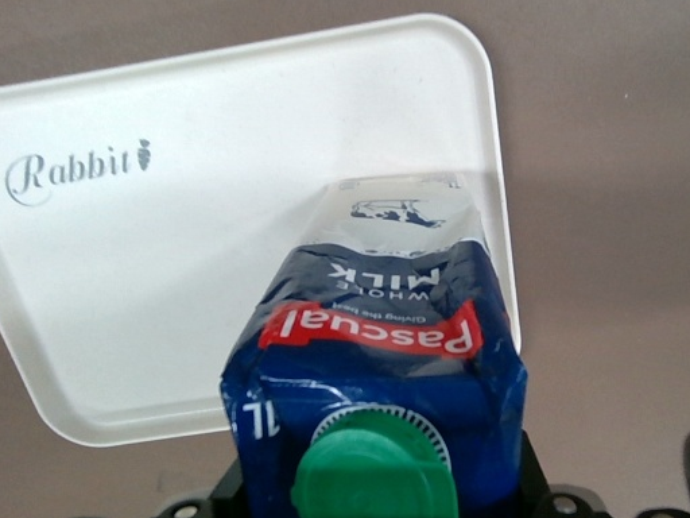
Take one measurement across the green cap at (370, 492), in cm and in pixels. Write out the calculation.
Real size ≈ 3.1 cm
Endpoints: (300, 513), (447, 469)
Apparent size = sqrt((447 - 300)^2 + (513 - 469)^2) = 153 px
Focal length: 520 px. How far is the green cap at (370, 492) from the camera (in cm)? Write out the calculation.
Depth = focal length * real size / apparent size = 520 * 3.1 / 153 = 10.5 cm
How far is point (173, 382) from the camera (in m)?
0.32
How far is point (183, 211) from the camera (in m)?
0.29
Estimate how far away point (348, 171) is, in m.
0.28
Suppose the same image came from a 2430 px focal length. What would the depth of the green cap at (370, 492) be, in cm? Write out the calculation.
Depth = focal length * real size / apparent size = 2430 * 3.1 / 153 = 49.2 cm
